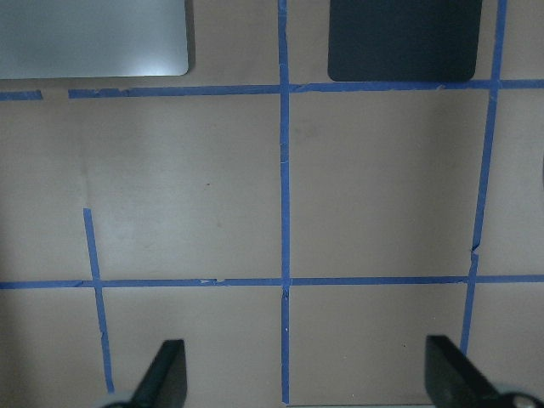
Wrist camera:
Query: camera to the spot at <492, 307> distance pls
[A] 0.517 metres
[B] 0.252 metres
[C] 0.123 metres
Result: A
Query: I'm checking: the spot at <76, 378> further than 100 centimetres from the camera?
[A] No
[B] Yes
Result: A
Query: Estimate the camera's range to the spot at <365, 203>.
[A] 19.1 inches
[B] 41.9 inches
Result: A
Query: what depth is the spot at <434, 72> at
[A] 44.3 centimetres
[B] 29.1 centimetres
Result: A
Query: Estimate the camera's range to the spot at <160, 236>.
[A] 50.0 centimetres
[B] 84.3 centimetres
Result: A
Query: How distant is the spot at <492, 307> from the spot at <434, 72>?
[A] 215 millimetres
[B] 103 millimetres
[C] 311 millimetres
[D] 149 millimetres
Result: C
